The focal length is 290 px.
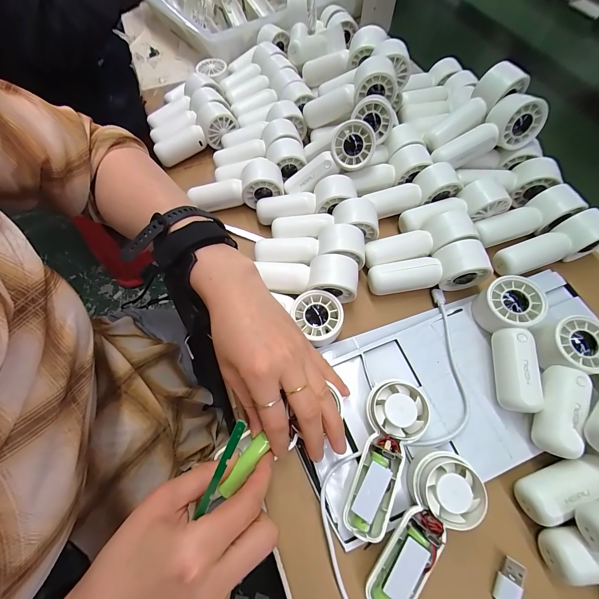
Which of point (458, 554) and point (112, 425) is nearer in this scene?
point (458, 554)

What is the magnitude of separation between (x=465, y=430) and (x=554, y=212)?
0.240 m

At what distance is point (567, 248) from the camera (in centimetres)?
28.8

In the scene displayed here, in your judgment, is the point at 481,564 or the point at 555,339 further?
the point at 555,339

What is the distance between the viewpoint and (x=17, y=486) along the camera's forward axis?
157 millimetres

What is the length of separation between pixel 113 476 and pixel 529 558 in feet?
1.128

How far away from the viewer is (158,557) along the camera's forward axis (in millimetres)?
153

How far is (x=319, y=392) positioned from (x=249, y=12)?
60.6 cm

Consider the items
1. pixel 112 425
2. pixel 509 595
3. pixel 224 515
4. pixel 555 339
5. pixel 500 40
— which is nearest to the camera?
pixel 224 515

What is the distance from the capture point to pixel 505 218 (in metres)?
0.305

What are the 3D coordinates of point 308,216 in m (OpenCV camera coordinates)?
(0.010, -0.089, 0.309)

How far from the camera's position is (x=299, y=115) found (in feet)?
1.214

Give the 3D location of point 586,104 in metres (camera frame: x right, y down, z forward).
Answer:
(0.701, -0.476, 0.706)

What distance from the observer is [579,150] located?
2.275ft

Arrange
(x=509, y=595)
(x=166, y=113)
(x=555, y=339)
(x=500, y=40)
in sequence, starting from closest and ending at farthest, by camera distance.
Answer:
(x=509, y=595), (x=555, y=339), (x=166, y=113), (x=500, y=40)

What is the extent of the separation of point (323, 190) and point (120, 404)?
30.8cm

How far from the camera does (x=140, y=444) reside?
285mm

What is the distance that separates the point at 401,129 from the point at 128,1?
0.614 meters

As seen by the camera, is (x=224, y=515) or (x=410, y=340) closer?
(x=224, y=515)

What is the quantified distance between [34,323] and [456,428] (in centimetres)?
31.2

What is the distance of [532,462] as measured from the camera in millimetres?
229

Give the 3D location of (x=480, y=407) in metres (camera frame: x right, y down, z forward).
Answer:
(0.153, 0.091, 0.243)

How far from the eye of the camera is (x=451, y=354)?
10.27 inches
